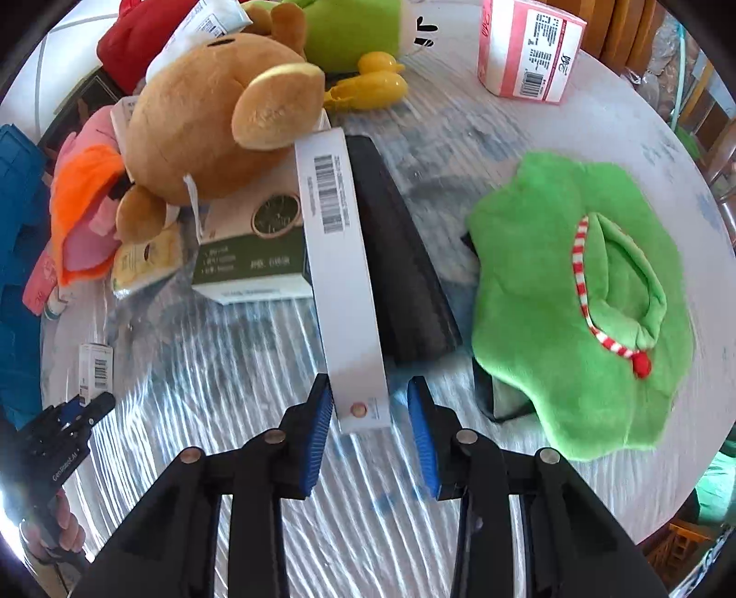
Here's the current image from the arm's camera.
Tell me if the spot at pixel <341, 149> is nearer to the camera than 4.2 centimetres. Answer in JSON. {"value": false}
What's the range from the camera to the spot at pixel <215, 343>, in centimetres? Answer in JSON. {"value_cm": 16.9}
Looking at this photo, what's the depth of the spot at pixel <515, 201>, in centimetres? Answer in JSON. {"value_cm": 14.9}
